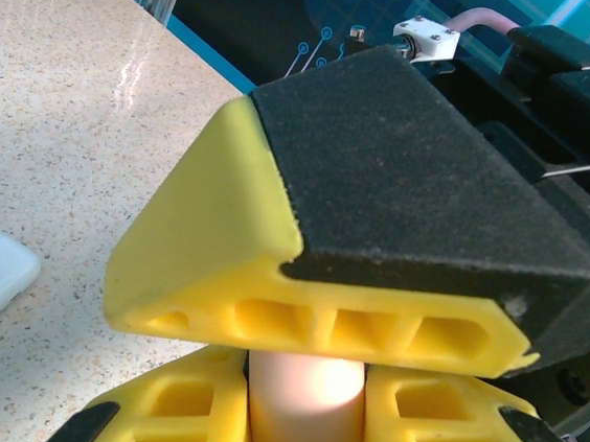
Prompt: I'd like the distance from the camera to the surface at (24, 1). (in inches)
Response: 18.4 in

Prompt: I'd like the distance from the camera to the surface at (137, 44). (in inches)
Response: 21.2 in

Prompt: I'd like the distance from the camera to the surface at (428, 102). (in inches)
Response: 2.5 in

